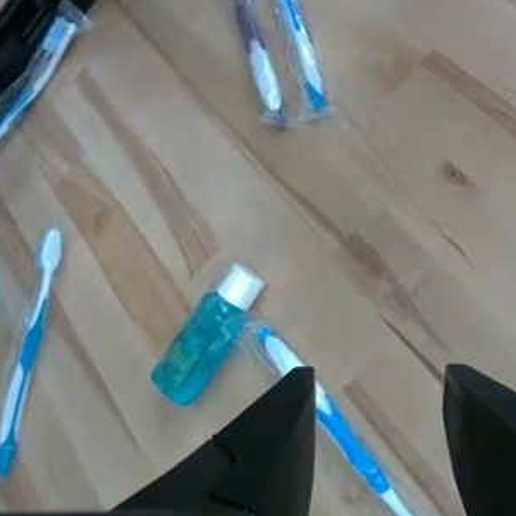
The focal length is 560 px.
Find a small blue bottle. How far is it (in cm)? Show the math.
Pixel: (188, 367)
Edge pixels: (168, 396), (252, 272)
Apparent size = sqrt((252 - 168)**2 + (396 - 272)**2) = 150 px
True size ~ 9.1 cm
Depth = focal length * true size / apparent size = 560 * 9.1 / 150 = 34.0 cm
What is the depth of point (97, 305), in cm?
40.5
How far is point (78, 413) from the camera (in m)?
0.392
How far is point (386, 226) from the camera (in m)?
0.321
